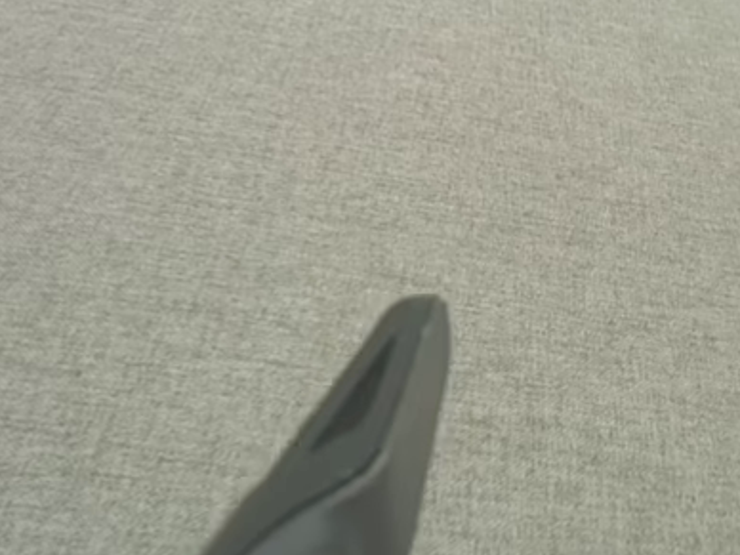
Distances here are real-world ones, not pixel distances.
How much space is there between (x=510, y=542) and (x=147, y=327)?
0.086m

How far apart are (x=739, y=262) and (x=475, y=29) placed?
0.123 metres

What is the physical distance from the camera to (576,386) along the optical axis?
0.196m

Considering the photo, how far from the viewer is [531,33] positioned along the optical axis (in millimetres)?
304

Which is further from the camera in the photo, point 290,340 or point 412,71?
point 412,71

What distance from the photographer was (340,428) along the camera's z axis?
0.087 metres

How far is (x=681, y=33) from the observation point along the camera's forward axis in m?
0.320

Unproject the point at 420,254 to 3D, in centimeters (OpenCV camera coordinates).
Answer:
(1.2, -0.6, 22.2)

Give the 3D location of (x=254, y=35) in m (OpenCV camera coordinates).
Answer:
(-0.032, -0.071, 0.286)

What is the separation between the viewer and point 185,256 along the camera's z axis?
0.218 metres

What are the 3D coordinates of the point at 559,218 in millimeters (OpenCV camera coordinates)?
(48, -15, 235)

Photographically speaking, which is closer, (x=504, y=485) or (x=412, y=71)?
(x=504, y=485)

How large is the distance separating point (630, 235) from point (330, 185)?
0.249ft

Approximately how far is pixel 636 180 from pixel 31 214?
146 mm

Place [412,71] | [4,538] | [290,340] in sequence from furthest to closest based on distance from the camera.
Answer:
[412,71] > [290,340] > [4,538]

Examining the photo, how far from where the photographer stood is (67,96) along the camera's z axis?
0.258 m

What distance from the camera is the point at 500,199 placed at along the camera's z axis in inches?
9.35

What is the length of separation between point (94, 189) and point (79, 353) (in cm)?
4.9

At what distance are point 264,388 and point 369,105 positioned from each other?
10.0 centimetres

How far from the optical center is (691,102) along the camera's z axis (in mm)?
281

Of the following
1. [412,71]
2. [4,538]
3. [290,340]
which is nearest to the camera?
[4,538]

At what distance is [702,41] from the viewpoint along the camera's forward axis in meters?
0.317

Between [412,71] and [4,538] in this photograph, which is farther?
[412,71]
